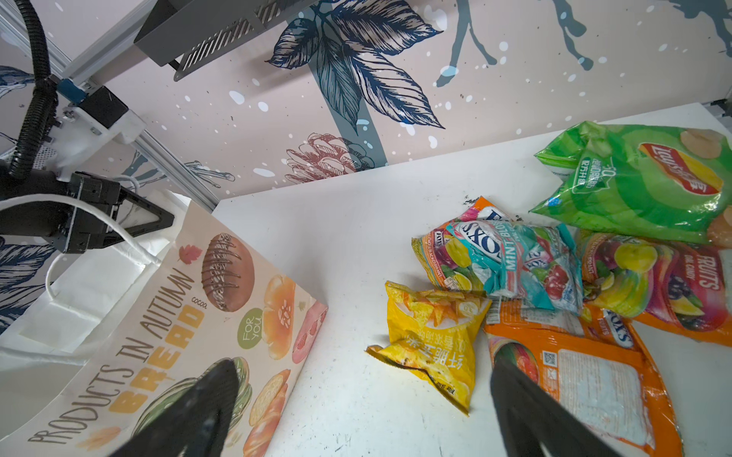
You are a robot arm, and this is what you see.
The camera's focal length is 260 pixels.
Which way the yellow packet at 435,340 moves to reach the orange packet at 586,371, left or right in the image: right.
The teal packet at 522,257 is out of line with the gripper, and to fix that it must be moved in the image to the left.
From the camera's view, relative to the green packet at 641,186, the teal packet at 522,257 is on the left.
